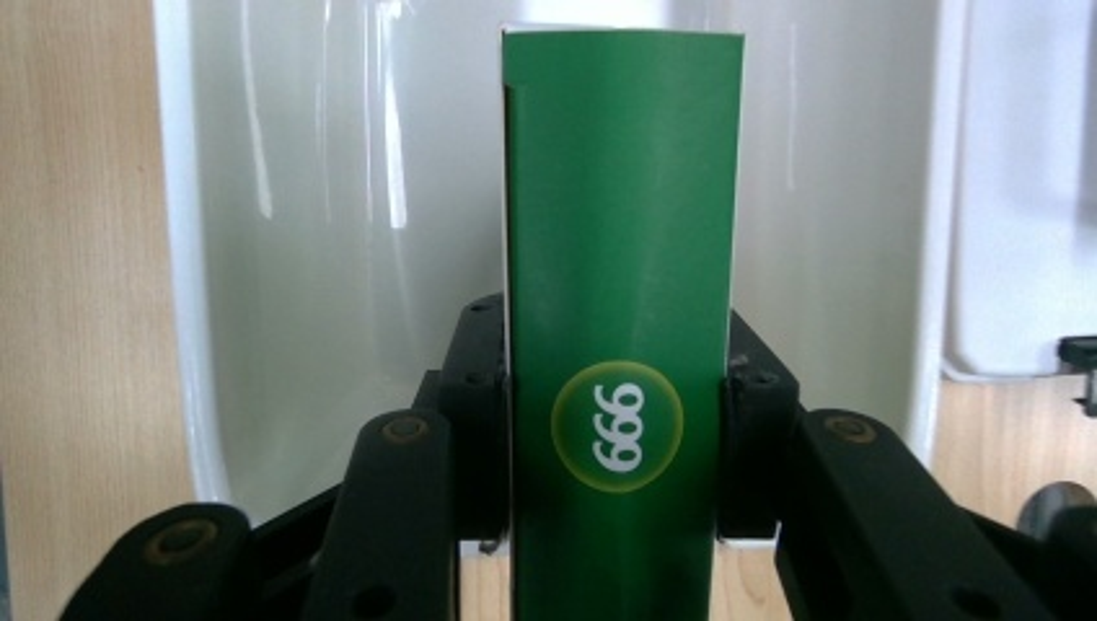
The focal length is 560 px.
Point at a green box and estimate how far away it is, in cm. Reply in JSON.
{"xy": [622, 97], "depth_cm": 6.6}
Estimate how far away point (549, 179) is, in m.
0.069
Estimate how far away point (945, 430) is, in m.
0.283
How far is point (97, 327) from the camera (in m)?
0.240
